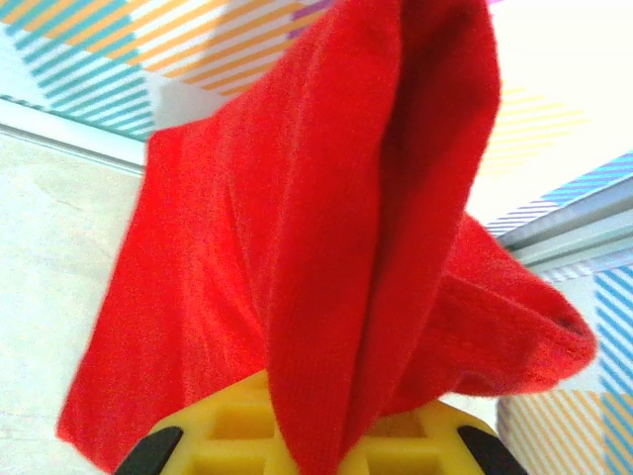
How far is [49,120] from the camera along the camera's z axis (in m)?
0.317

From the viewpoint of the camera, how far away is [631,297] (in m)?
0.267

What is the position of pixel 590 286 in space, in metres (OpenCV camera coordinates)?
(0.217, 0.037, 0.299)

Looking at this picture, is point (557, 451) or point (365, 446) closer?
point (365, 446)

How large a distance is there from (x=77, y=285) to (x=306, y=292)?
277 millimetres

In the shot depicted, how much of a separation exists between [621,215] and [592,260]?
0.160ft

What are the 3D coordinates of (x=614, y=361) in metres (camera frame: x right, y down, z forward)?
(0.209, 0.085, 0.266)

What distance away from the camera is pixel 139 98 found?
28.2 centimetres

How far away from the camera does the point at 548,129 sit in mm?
229

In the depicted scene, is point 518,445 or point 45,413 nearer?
point 45,413

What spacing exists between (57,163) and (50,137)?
1.10 inches

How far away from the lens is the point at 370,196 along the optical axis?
2.26 inches

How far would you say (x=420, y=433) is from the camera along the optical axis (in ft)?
0.205

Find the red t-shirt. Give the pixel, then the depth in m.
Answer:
(326, 228), 0.056 m

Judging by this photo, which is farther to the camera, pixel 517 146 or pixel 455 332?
pixel 517 146

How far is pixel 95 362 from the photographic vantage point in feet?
0.821

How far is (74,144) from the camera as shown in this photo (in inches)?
12.25
